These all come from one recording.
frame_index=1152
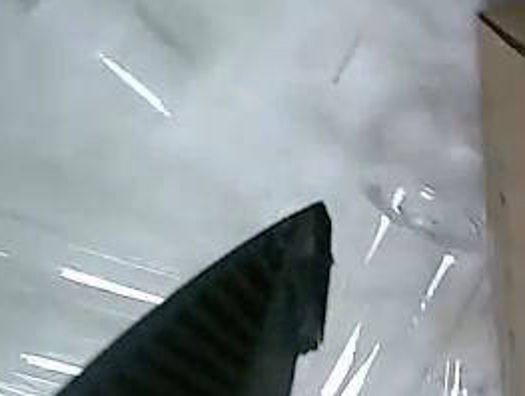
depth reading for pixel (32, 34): 24.3 centimetres.
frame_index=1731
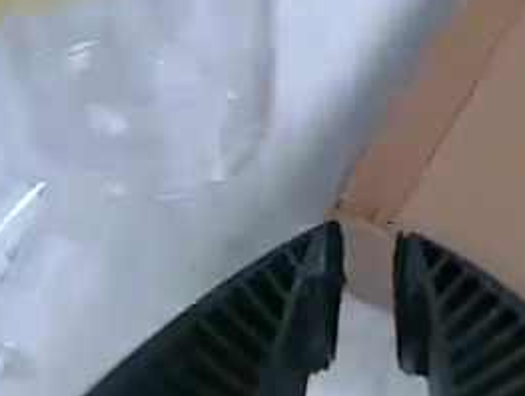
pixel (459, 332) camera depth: 10.9 centimetres.
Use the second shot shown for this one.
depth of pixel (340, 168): 30.8 centimetres.
